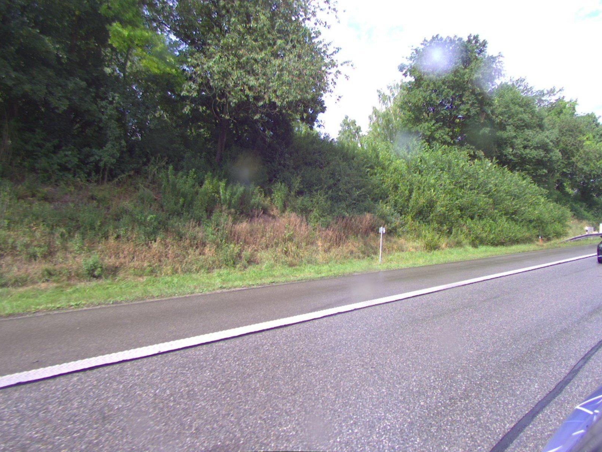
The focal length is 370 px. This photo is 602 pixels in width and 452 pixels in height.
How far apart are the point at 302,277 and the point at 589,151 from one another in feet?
159

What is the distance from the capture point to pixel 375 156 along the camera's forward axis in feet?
80.4

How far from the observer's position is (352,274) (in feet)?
36.1

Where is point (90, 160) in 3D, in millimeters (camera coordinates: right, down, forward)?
(-7326, -2182, 12732)

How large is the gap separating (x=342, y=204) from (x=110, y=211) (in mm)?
10393

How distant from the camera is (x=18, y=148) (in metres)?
11.4

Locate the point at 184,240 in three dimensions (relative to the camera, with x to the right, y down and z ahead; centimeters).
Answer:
(-372, 43, 1186)

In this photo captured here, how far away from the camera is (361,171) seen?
66.8ft

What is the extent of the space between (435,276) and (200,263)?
6892 mm

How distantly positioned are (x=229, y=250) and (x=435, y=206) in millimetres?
14926

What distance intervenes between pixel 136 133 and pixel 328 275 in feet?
33.7

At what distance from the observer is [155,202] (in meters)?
12.7

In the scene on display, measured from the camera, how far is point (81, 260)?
952cm

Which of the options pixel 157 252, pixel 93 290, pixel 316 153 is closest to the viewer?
pixel 93 290

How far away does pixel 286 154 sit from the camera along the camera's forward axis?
1910cm

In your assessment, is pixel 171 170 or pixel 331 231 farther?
pixel 331 231

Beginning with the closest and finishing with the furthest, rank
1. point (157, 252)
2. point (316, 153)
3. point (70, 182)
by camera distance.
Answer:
point (157, 252) → point (70, 182) → point (316, 153)

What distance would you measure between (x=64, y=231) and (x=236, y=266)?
4.93 metres

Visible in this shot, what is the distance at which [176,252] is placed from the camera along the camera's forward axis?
1133cm

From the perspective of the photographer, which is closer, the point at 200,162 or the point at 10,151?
the point at 10,151

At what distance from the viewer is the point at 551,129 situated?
133 ft

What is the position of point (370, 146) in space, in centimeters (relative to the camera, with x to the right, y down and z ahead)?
(475, -528, 2587)

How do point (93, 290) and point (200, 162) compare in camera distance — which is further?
point (200, 162)
